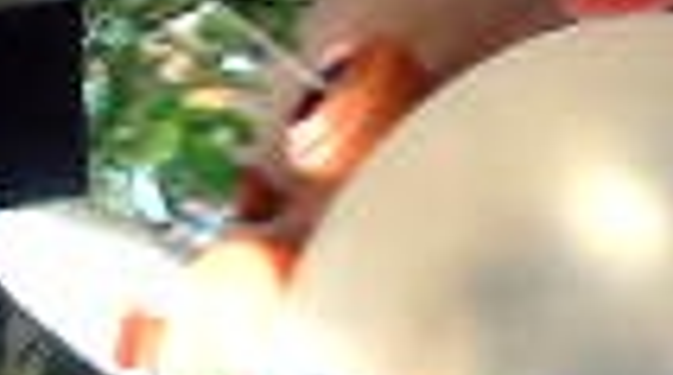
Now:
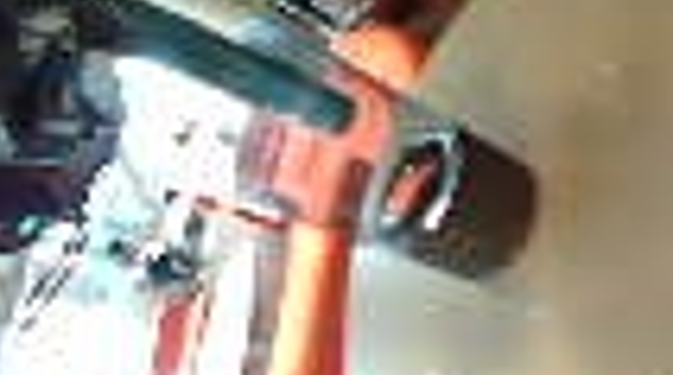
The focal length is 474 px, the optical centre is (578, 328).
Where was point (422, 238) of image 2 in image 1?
out of view
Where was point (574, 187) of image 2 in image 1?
out of view
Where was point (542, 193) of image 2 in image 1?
out of view
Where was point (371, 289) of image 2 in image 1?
out of view
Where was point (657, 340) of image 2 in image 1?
out of view
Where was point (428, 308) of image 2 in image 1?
out of view
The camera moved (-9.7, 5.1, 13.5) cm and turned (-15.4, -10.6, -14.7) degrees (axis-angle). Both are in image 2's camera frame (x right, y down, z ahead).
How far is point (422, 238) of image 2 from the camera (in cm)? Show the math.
In image 1: out of view, so can't triangulate
Depth ≈ 33.4 cm
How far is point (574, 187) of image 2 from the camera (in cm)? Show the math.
In image 1: out of view, so can't triangulate
Depth ≈ 37.1 cm
